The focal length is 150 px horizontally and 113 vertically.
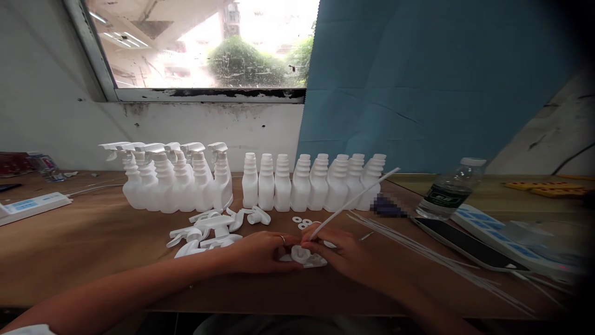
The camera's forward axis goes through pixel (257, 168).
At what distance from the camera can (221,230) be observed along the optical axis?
0.337 m

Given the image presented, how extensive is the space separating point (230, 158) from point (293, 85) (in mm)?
501

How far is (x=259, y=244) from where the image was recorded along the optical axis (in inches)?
9.48

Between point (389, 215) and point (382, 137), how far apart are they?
18.02 inches

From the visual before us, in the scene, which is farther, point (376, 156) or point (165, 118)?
point (165, 118)

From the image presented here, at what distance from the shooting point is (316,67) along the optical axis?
0.549m

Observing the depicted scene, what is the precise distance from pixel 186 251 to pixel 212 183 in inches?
8.05

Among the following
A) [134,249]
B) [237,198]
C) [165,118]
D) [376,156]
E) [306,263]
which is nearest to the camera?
[306,263]

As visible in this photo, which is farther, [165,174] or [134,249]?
[165,174]

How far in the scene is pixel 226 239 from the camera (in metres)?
0.308

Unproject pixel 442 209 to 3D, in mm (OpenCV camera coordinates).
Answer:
(515, 153, 409)

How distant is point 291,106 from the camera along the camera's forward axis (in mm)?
610

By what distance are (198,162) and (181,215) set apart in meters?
0.221

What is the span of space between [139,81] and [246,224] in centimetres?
296.3

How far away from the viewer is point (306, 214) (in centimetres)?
43.0

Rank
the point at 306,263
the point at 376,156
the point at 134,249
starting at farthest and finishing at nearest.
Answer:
the point at 376,156 → the point at 134,249 → the point at 306,263

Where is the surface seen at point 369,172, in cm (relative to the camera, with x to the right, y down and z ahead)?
(31.9, 1.7, 41.9)

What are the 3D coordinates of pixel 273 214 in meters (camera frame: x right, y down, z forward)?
(0.049, 0.179, 0.428)

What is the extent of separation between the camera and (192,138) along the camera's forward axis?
0.704 meters

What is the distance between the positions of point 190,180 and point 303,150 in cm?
52.5

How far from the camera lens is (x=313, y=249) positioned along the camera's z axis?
23.1 centimetres

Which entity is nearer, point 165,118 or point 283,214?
point 283,214

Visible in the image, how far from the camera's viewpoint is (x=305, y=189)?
41.3 centimetres
